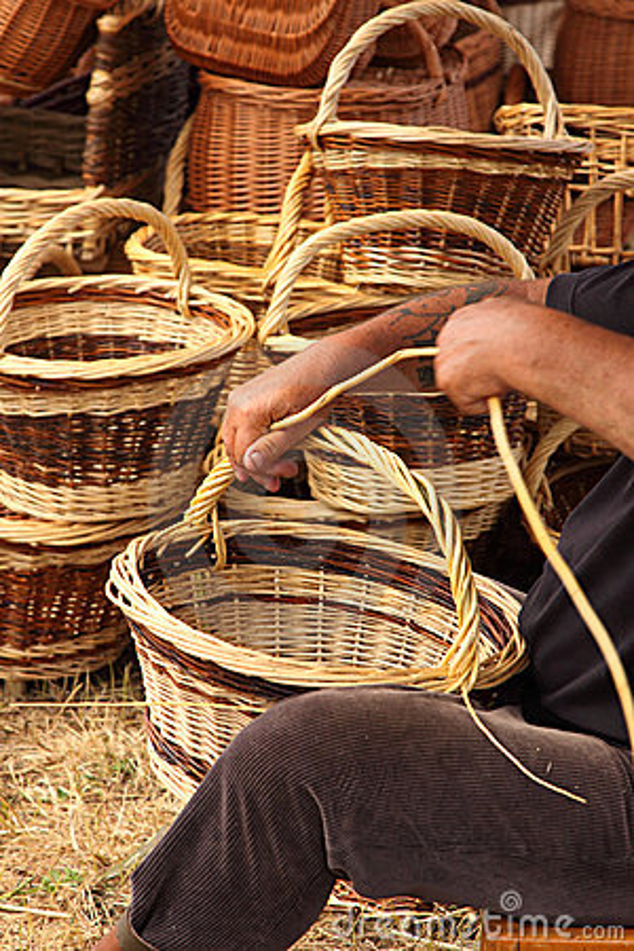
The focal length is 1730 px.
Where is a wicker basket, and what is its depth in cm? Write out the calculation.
Position in the image: (296, 620)
Edges: (136, 641), (508, 594)
Size in pixels = √((508 - 136)² + (641 - 594)²) = 375 px
Real size ≈ 48.5 cm
Depth = focal length · real size / size in pixels = 1730 · 48.5 / 375 = 223.7 cm
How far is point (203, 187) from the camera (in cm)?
306.6
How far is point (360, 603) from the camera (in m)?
2.303
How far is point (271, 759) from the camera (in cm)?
175.3
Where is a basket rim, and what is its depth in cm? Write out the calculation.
Position in the image: (246, 658)
Edges: (106, 590), (516, 616)
Size in pixels = √((516 - 106)² + (616 - 590)²) = 411 px
Real size ≈ 46.5 cm
Depth = focal length · real size / size in pixels = 1730 · 46.5 / 411 = 195.7 cm
